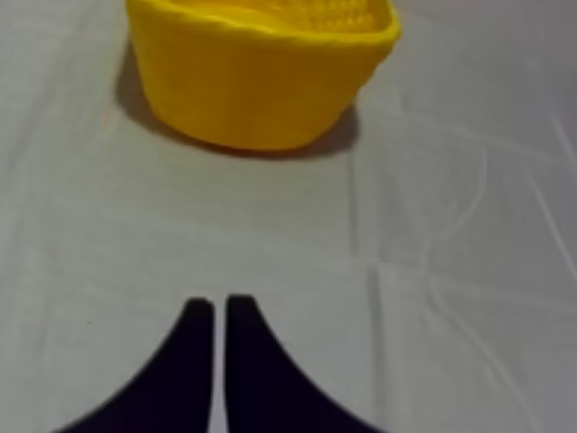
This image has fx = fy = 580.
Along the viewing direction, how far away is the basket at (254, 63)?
32.4 cm
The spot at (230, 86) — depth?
34.0 cm
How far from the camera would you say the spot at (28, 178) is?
32.6 cm
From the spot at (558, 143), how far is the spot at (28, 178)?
48.9 cm
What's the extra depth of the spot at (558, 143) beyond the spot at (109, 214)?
21.6 cm
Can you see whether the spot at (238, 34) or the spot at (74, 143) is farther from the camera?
the spot at (74, 143)
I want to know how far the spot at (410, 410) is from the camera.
29.8 cm
